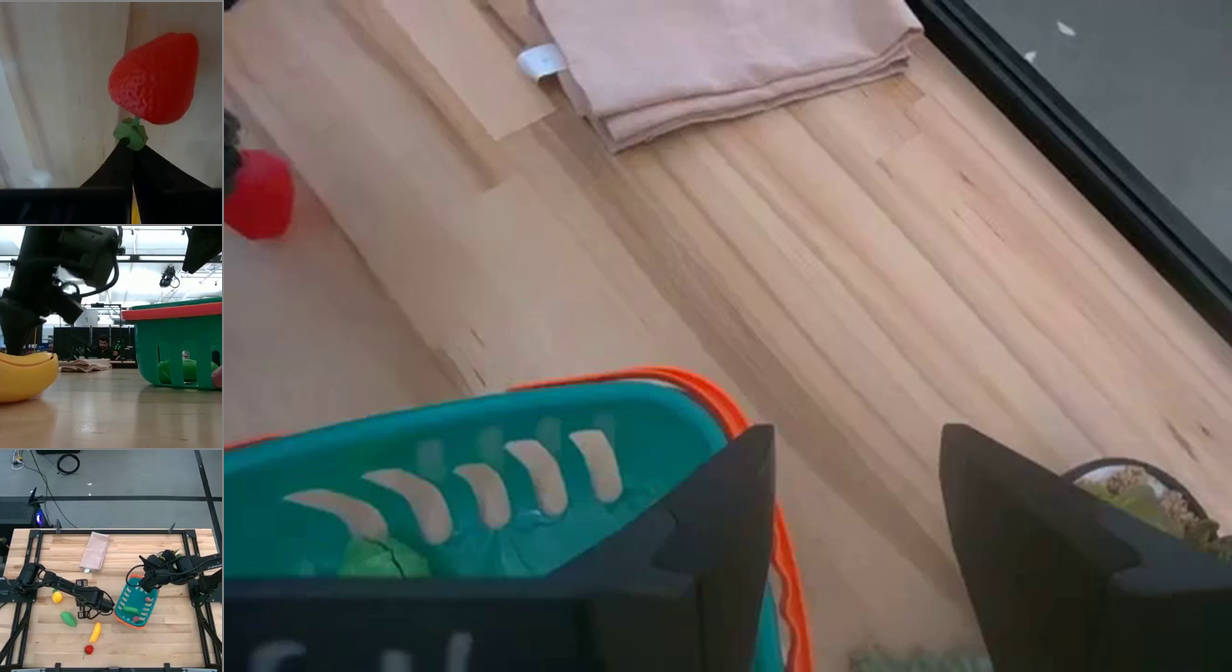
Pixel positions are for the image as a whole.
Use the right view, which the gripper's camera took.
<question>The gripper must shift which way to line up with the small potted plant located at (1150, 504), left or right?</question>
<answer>right</answer>
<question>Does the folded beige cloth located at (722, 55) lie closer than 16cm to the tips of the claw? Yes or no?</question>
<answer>no</answer>
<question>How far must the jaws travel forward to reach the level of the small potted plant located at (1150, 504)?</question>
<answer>13.4cm</answer>
